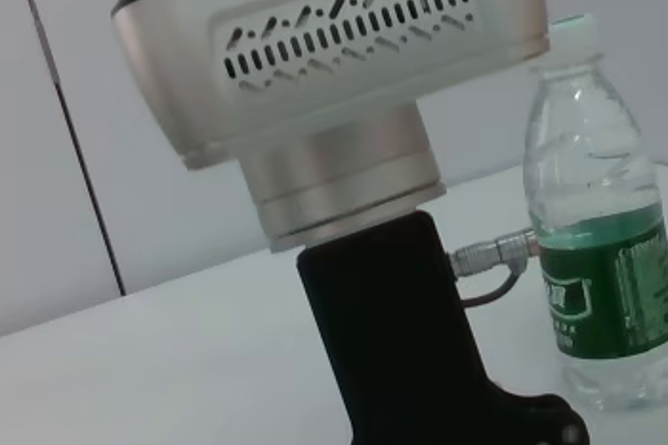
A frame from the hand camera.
Could a parallel gripper set to 1 inch close around the bottle? No.
Give the 3D distance separating the white cap seen at column 573, row 35 and the bottle seen at column 588, row 172. I need it in inches. Roughly is fine. 2 inches.
What's the distance to the bottle from the camera position? I need it in inches. Roughly is fine. 20 inches.
Compute the depth of the white cap in camera coordinates. I need it in inches. Roughly is fine. 19 inches.
